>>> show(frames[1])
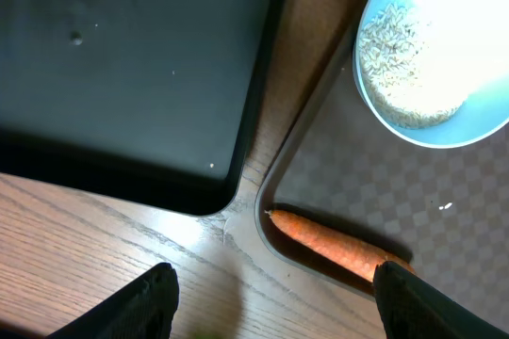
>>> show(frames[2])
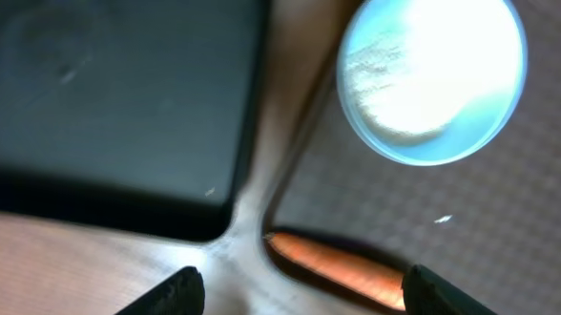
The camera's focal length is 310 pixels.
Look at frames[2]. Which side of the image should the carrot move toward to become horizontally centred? Left.
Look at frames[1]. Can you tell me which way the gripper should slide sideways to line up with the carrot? Right.
